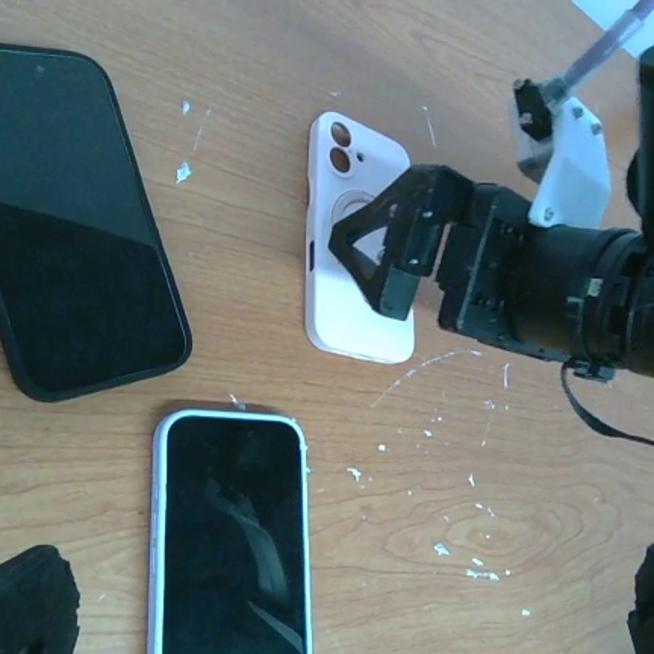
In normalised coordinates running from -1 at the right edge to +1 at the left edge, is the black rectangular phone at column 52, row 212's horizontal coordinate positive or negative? Positive
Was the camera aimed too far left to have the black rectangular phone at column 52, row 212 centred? No
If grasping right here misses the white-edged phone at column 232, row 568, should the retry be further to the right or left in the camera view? Left
